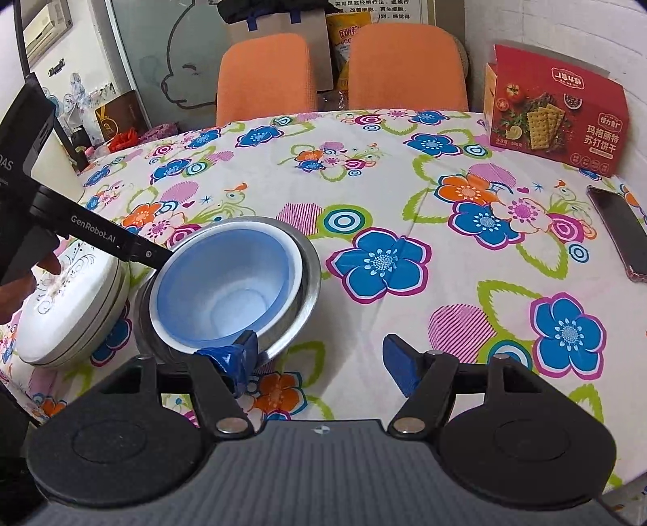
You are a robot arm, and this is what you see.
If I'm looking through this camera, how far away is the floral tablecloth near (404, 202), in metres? 0.306 metres
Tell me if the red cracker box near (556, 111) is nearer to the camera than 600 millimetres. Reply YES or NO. YES
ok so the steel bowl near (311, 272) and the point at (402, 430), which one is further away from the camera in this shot the steel bowl near (311, 272)
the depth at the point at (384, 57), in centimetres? 75.9 centimetres
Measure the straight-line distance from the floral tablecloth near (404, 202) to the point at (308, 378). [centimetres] 20.4 centimetres
